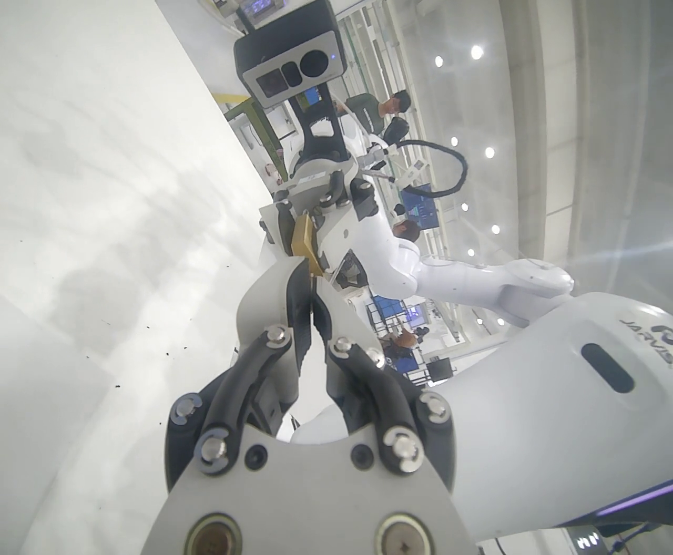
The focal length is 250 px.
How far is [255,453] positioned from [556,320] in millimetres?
464

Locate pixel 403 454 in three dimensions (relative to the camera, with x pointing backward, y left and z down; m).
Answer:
(-0.055, -0.019, 0.039)

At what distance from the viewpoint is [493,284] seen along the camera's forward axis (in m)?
0.50

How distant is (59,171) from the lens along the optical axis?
179 mm

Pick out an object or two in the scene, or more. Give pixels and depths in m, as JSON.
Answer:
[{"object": "key", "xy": [315, 270], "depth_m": 0.138}, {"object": "lock", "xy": [301, 237], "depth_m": 0.135}]

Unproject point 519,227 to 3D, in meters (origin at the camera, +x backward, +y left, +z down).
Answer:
(-4.386, -3.630, -0.958)

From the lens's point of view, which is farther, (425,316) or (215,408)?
(425,316)

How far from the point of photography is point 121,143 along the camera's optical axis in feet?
0.82

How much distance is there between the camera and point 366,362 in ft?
0.27

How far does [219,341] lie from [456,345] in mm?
5414

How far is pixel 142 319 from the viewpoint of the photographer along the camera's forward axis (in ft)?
0.68

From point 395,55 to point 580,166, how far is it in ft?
10.93

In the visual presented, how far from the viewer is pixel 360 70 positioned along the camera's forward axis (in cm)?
443.8

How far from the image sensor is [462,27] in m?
3.25

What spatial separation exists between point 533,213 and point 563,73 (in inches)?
78.38

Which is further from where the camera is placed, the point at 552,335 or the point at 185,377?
the point at 552,335

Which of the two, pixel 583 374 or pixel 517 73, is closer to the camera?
pixel 583 374

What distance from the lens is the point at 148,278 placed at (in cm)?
22.7
